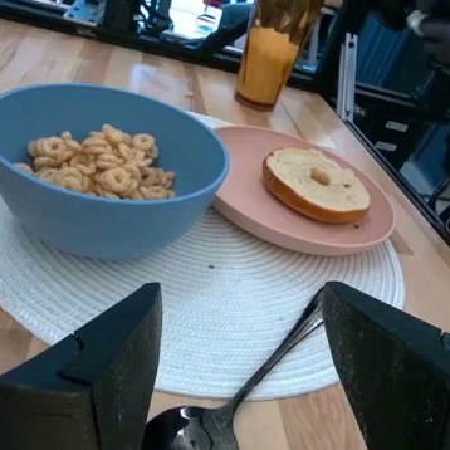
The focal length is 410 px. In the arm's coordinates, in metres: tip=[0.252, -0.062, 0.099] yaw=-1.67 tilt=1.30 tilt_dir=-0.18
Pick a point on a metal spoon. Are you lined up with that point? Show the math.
Metal spoon: at (228, 409)
Going straight down, the gripper lands: below the image
Gap right in the image ≈ 0.031 m
Gap up in the image ≈ 0.035 m
Image right, in the arm's axes = (cos(yaw), sin(yaw)) = (cos(-1.67), sin(-1.67)) = (-0.099, -0.995)
Image up, in the arm's axes = (-sin(yaw), cos(yaw)) = (0.995, -0.099)
Move = gap right × image right + gap up × image up = 0.031 × (-0.099, -0.995) + 0.035 × (0.995, -0.099) = (0.032, -0.034) m
Goal = tip + move = (0.252, -0.062) + (0.032, -0.034) = (0.284, -0.096) m
Length of the move = √(0.032² + (-0.034)²) = 0.047 m
Lined up (within 0.02 m)? 0.047 ≥ 0.02, so no
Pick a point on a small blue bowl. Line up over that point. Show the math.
Small blue bowl: at (102, 170)
Going straight down, the gripper lands: below the image
Gap right in the image ≈ -0.065 m
Gap up in the image ≈ 0.169 m
Image right, in the arm's axes = (cos(yaw), sin(yaw)) = (cos(-1.67), sin(-1.67)) = (-0.099, -0.995)
Image up, in the arm's axes = (-sin(yaw), cos(yaw)) = (0.995, -0.099)
Move = gap right × image right + gap up × image up = -0.065 × (-0.099, -0.995) + 0.169 × (0.995, -0.099) = (0.175, 0.048) m
Goal = tip + move = (0.252, -0.062) + (0.175, 0.048) = (0.427, -0.014) m
Length of the move = √(0.175² + 0.048²) = 0.181 m
Lined up to begin with (within 0.02 m)? 0.181 ≥ 0.02, so no
